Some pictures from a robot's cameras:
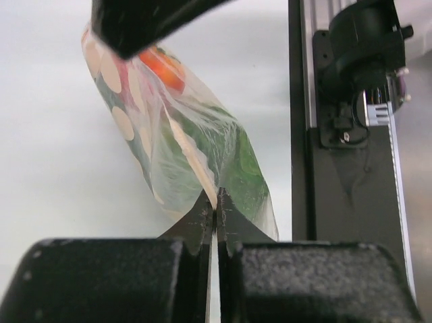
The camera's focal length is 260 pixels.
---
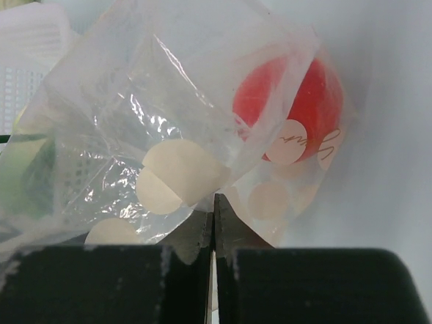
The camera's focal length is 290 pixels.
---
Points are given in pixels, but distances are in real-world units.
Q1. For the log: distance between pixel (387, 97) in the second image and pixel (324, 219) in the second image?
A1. 113 millimetres

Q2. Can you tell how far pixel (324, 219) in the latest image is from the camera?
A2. 252 millimetres

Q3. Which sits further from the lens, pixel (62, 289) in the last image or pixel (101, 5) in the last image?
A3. Pixel (101, 5) in the last image

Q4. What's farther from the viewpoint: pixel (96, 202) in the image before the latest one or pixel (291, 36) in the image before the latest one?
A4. Pixel (291, 36) in the image before the latest one

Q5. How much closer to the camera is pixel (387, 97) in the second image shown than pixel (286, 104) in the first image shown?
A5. 184 millimetres

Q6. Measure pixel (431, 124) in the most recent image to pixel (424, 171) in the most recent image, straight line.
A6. 35 millimetres

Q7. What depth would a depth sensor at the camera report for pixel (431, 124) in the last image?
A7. 212 millimetres

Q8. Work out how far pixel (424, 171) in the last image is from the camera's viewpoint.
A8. 213 millimetres

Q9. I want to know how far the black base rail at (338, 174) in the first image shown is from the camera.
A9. 380 millimetres

